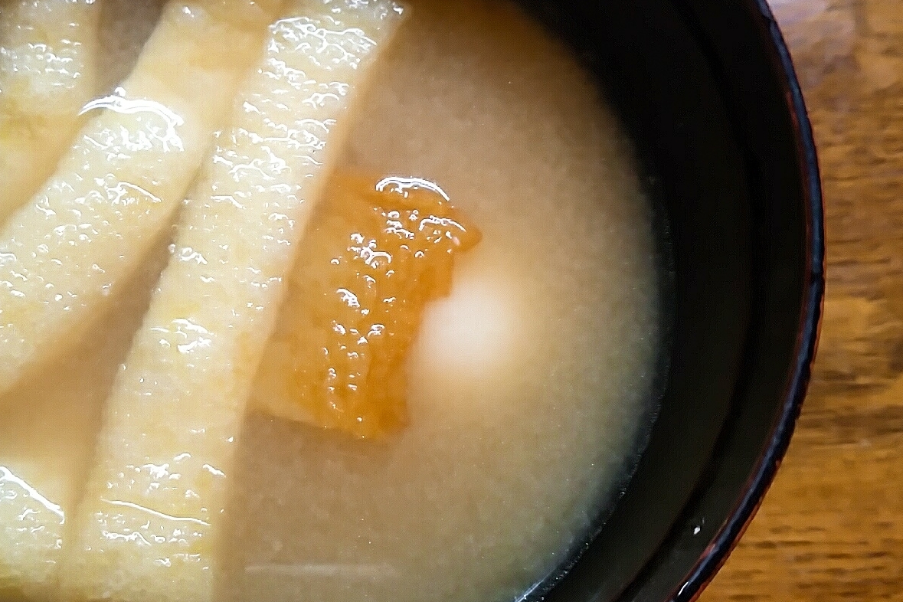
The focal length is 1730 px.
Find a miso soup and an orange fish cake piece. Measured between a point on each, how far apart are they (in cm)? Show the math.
Miso soup: at (228, 295), depth ≈ 17.9 cm
Orange fish cake piece: at (361, 304), depth ≈ 18.1 cm
Gap across the image ≈ 1.4 cm
Depth gap = 18.1 − 17.9 = 0.2 cm
Distance = √(gap across the image² + depth gap²) = √(1.4² + 0.2²) = 1.4 cm
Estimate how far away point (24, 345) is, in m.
0.179
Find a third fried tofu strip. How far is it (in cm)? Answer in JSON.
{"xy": [220, 315], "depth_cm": 17.9}
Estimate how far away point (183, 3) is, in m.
0.188
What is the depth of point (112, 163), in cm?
18.1
